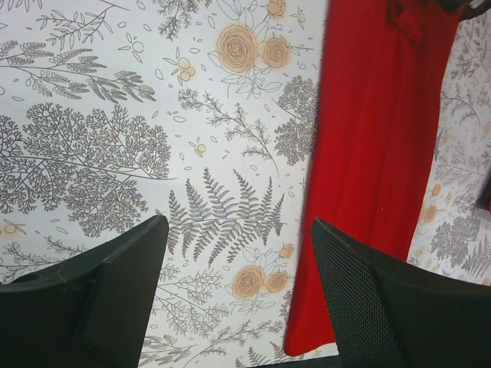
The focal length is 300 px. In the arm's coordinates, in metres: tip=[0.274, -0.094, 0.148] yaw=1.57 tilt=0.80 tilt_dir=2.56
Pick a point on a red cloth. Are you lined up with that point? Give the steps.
Red cloth: pixel (387, 47)
Where the gripper would land if lowered vertically: (163, 176)
Offset right in the image ~ 0.256 m
Offset up in the image ~ 0.127 m
Image right, in the arm's axes = (cos(yaw), sin(yaw)) = (cos(1.57), sin(1.57)) = (0.001, 1.000)
Image up, in the arm's axes = (-sin(yaw), cos(yaw)) = (-1.000, 0.001)
Move = offset right * image right + offset up * image up = 0.256 * (0.001, 1.000) + 0.127 * (-1.000, 0.001) = (-0.127, 0.256) m
New position = tip + move = (0.274, -0.094) + (-0.127, 0.256) = (0.147, 0.162) m
Length of the move = sqrt((-0.127)**2 + 0.256**2) = 0.286 m
Lined up (within 0.02 m)? 0.286 >= 0.02, so no
